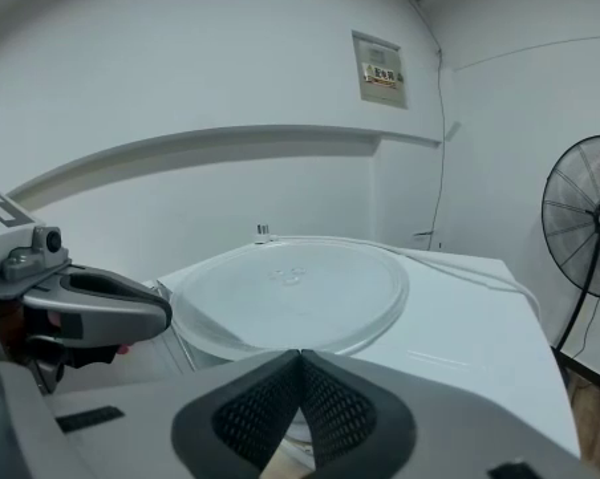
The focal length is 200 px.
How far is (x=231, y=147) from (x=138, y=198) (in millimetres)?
599

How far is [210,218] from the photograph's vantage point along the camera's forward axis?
1.113 meters

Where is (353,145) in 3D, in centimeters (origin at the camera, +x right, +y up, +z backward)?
(37.3, 66.4, -132.0)

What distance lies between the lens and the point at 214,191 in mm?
1092

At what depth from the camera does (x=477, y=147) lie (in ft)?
3.733

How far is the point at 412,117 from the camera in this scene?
126.4 centimetres

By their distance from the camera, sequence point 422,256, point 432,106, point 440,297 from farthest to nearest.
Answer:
point 432,106, point 422,256, point 440,297

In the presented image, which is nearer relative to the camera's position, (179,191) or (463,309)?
(463,309)

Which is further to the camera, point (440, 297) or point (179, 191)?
point (179, 191)

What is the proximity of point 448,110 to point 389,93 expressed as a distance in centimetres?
59.2

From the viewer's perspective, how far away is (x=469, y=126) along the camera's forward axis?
115.3 cm

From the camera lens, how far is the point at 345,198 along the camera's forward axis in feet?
4.536

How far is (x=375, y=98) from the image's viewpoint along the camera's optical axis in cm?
116.2

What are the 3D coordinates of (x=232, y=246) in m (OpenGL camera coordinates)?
(-0.407, -0.038, -1.187)

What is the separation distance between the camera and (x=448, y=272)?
0.198m

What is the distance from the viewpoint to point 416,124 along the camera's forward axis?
50.66 inches

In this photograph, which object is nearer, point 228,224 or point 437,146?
point 228,224

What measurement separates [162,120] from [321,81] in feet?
2.954

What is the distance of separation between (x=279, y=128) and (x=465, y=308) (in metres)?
1.192

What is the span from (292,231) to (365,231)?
58.6cm

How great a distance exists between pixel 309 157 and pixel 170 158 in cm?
82.4

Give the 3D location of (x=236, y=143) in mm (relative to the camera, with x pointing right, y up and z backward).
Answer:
(-362, 551, -1079)

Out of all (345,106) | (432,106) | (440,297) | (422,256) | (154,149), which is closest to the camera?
(440,297)
